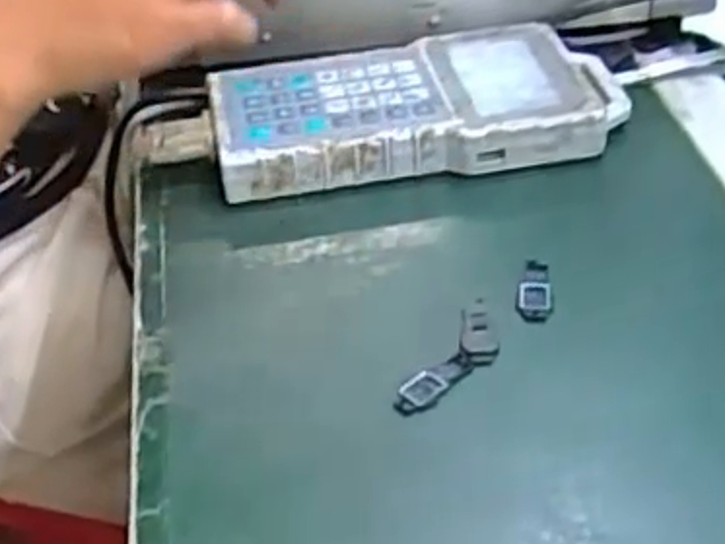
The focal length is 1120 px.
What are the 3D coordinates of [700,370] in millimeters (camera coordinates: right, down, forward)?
(142, 41, 474)

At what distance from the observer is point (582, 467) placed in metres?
0.44

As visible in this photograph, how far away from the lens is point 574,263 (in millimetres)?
525

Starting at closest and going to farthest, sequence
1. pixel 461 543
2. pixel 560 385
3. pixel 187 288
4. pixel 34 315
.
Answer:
pixel 461 543, pixel 560 385, pixel 187 288, pixel 34 315

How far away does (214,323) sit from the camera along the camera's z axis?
0.51m

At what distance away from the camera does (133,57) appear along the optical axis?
475 mm

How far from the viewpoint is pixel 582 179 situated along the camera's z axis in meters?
0.58

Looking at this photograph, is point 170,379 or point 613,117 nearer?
point 170,379

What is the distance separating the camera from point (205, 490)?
0.43 meters

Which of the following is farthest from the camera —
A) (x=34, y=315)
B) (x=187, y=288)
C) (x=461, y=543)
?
(x=34, y=315)

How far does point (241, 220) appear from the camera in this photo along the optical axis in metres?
0.57

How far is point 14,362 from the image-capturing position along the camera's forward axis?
76.2 cm

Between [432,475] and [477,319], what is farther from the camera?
[477,319]

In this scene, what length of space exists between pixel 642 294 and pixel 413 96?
16.8cm

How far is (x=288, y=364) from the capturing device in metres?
0.48

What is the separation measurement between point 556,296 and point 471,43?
7.35 inches

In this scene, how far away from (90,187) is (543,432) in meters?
0.49

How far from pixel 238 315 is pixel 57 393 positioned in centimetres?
29.2

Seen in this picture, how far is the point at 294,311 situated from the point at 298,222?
7.1 cm

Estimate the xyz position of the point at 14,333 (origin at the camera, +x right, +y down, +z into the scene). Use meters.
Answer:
(-0.239, 0.042, 0.767)

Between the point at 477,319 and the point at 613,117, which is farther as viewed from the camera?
the point at 613,117

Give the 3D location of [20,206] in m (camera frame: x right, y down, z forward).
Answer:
(-0.235, -0.045, 0.769)

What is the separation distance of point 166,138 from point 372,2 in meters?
0.16
